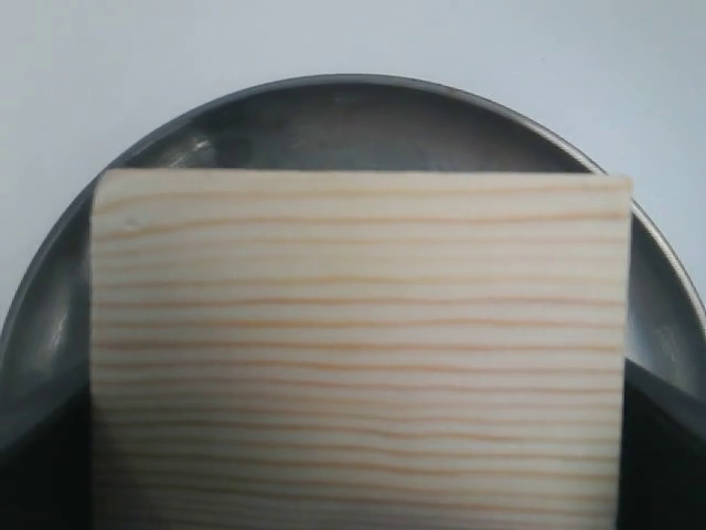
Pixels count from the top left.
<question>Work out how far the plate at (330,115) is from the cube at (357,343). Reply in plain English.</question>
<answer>approx 5.7 in</answer>
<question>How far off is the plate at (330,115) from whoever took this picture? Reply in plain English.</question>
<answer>The depth is 8.1 in.</answer>
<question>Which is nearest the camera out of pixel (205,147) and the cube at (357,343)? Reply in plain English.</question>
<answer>The cube at (357,343), it seems.</answer>
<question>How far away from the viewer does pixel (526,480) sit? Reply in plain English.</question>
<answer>Its depth is about 2.9 in.</answer>
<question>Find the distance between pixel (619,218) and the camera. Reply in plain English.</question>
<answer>Pixel (619,218) sits about 2.8 in away.</answer>
